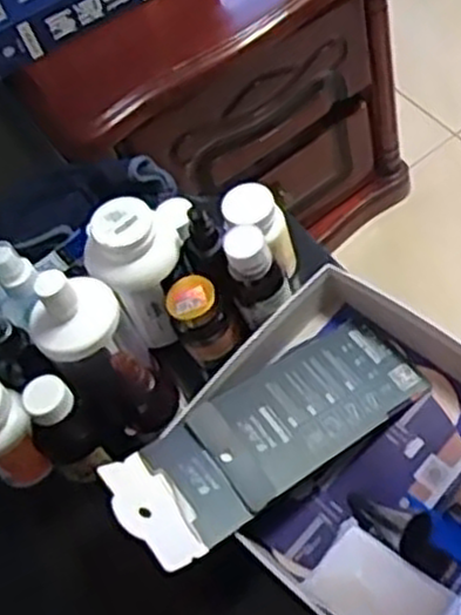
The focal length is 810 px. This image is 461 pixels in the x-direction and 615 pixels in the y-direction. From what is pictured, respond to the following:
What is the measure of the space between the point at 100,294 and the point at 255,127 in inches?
21.73

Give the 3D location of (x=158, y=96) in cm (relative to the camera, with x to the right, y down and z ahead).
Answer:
(-8.5, -25.0, 96.1)

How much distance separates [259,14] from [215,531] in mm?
657

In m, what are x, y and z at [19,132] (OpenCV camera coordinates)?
(-0.268, -0.227, 1.070)

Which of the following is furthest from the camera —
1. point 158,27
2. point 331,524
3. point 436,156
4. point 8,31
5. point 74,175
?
point 436,156

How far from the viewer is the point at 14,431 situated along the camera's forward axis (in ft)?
2.13

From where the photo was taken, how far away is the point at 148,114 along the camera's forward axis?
96.9cm

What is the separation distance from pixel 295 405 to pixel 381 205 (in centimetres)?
83.1

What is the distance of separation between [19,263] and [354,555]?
32.2 centimetres

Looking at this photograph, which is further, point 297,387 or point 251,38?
point 251,38

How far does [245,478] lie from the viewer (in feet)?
2.00

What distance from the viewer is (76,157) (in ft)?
3.14

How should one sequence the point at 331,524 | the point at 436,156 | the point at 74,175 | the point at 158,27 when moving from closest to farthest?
the point at 331,524 < the point at 74,175 < the point at 158,27 < the point at 436,156

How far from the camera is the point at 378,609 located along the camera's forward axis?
563 mm

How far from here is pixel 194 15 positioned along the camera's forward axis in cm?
113.2

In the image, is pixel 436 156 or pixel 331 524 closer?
pixel 331 524

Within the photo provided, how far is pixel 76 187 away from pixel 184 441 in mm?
302

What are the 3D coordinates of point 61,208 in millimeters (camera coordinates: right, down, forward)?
(-162, -99, 820)

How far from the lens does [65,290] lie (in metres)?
0.61

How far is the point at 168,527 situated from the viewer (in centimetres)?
59.2

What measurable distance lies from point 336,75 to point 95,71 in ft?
1.10

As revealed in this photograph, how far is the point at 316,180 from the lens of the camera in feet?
4.26
